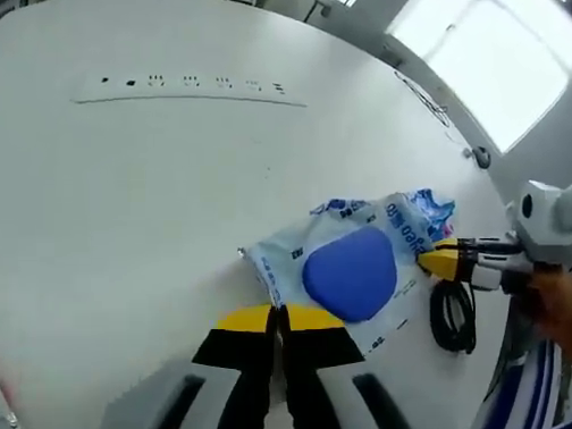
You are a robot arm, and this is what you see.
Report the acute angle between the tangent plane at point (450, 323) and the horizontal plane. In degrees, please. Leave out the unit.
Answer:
12
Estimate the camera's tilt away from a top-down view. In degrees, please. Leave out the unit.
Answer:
41
